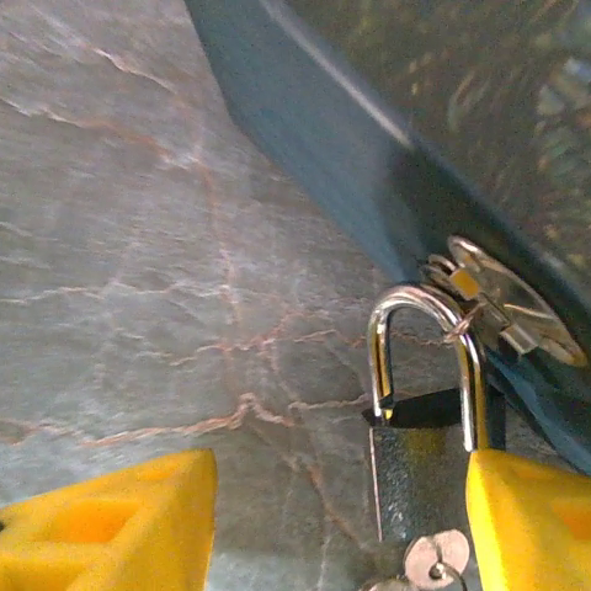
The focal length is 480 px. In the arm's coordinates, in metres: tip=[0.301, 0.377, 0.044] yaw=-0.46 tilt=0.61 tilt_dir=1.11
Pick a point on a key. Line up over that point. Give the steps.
Key: at (437, 560)
Where the gripper would land: (343, 449)
Gap right in the image ≈ 0.023 m
Gap up in the image ≈ -0.026 m
Image right, in the arm's axes = (cos(yaw), sin(yaw)) = (cos(-0.46), sin(-0.46)) = (0.896, -0.444)
Image up, in the arm's axes = (-sin(yaw), cos(yaw)) = (0.444, 0.896)
Move = gap right * image right + gap up * image up = 0.023 * (0.896, -0.444) + (-0.026) * (0.444, 0.896) = (0.009, -0.034) m
Target = tip + move = (0.301, 0.377) + (0.009, -0.034) = (0.310, 0.343) m
Length of the move = sqrt(0.009^2 + (-0.034)^2) = 0.035 m
Lined up to begin with (within 0.02 m)? 0.035 >= 0.02, so no
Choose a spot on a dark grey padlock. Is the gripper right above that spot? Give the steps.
Dark grey padlock: at (430, 474)
Where the gripper would land: (343, 449)
Gap right in the image ≈ 0.021 m
Gap up in the image ≈ -0.004 m
Image right, in the arm's axes = (cos(yaw), sin(yaw)) = (cos(-0.46), sin(-0.46)) = (0.896, -0.444)
Image up, in the arm's axes = (-sin(yaw), cos(yaw)) = (0.444, 0.896)
Move = gap right * image right + gap up * image up = 0.021 * (0.896, -0.444) + (-0.004) * (0.444, 0.896) = (0.017, -0.013) m
Target = tip + move = (0.301, 0.377) + (0.017, -0.013) = (0.318, 0.364) m
Length of the move = sqrt(0.017^2 + (-0.013)^2) = 0.021 m
Lined up (within 0.02 m)? 0.021 >= 0.02, so no
